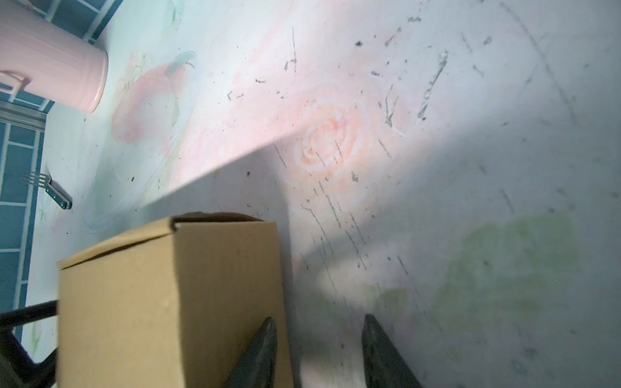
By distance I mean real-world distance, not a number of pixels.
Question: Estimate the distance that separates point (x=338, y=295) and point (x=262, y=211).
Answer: I'd say 6.5 centimeters.

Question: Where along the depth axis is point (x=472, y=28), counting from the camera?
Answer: Close to 9.0 centimeters.

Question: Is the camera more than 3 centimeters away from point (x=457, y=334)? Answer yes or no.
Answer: Yes.

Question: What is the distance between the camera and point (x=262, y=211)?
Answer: The depth is 13.7 centimeters.

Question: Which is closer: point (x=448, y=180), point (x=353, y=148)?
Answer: Going with point (x=448, y=180).

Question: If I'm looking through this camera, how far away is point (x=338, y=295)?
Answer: The camera is 10.6 centimeters from point (x=338, y=295).

